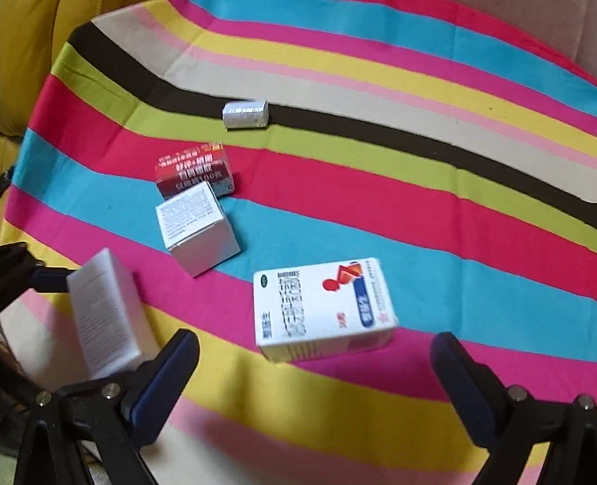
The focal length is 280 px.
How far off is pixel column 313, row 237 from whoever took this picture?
Around 20.1cm.
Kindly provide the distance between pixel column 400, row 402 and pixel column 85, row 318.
Close to 19.5cm.
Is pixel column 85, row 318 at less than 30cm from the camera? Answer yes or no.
Yes.
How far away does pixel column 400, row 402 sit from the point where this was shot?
Pixel column 400, row 402 sits about 13.6cm away.
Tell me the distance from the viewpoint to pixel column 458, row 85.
Roughly 30.0cm from the viewpoint.
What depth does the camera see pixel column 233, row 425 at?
It's 13.4cm away.
